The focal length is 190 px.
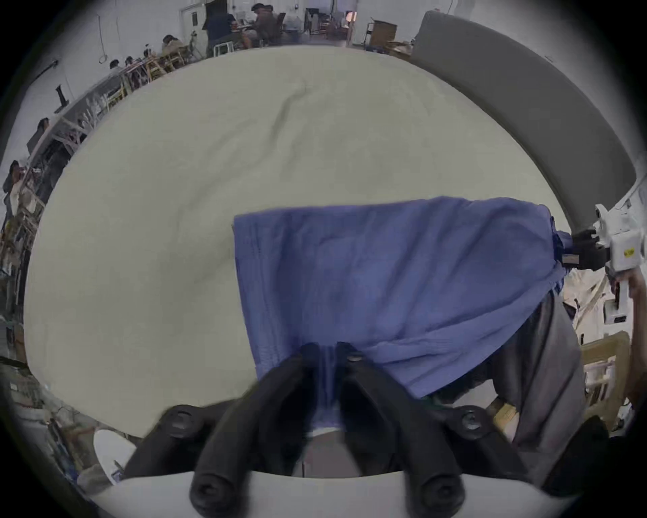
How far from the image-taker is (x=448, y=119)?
1.122 ft

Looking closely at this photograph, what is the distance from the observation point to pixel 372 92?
0.33m
